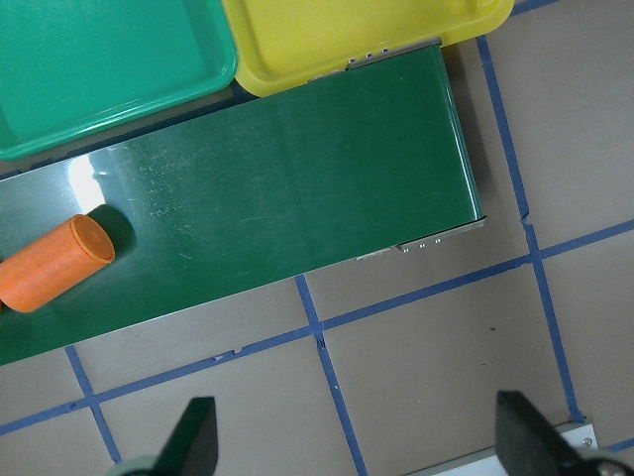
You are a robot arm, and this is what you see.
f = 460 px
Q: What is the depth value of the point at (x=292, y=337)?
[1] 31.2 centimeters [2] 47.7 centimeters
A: 2
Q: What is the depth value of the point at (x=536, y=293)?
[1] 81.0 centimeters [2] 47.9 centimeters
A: 2
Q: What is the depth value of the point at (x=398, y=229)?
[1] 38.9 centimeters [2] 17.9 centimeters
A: 1
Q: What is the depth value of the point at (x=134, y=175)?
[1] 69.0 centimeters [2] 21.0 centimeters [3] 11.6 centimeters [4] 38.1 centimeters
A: 4
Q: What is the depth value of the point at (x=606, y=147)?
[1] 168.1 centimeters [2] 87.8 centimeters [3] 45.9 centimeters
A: 3
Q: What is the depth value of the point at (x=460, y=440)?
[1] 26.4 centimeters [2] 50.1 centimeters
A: 2
